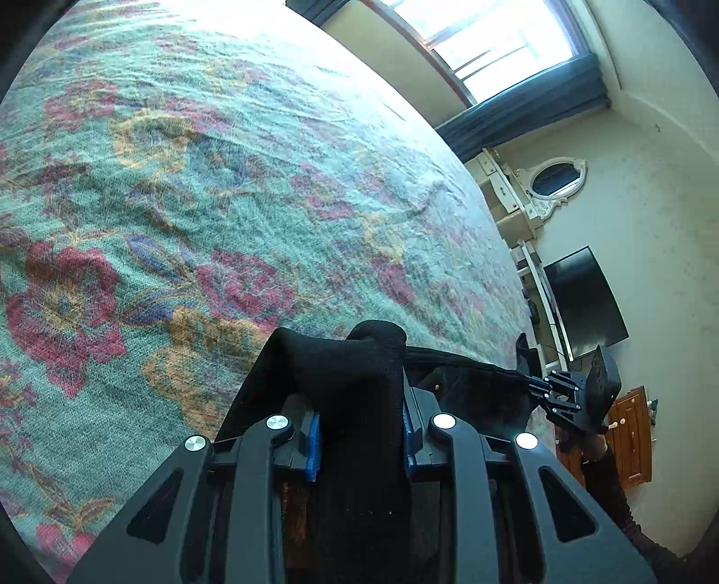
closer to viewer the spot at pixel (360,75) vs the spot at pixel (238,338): spot at pixel (238,338)
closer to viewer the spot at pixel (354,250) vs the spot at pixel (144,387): spot at pixel (144,387)
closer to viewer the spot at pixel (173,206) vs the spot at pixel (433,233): spot at pixel (173,206)
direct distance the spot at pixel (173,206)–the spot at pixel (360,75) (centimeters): 87.4
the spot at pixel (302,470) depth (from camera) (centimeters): 6.3
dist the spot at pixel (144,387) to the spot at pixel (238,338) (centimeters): 6.1
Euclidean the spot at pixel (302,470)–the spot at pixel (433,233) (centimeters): 44.8
